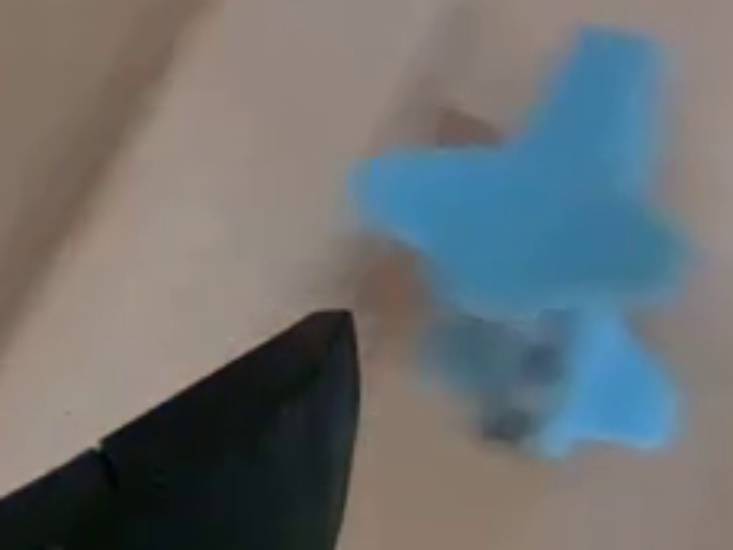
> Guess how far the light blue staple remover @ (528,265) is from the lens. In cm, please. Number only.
11
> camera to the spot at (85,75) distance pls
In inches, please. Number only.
7
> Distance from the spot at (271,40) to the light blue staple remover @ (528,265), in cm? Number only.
8
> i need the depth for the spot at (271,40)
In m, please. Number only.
0.17
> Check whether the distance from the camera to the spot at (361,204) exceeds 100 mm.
Yes.
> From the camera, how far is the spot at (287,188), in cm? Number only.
17
